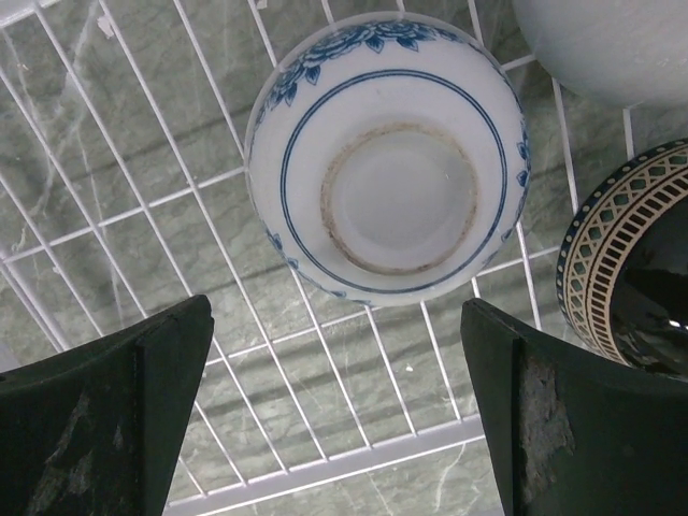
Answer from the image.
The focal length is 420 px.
Gripper stays still; the plain white bowl at (613, 44) moves. Left or right in the image to align? Answer: left
For the plain white bowl at (613, 44), the stationary target, which direction must the blue-and-white bowl at (392, 161) be moved horizontally in the image? Answer: right
Would advancing the gripper 2 in along its pointing direction leave the fingertips short of the point level with the blue-and-white bowl at (392, 161)? Yes or no? Answer: no
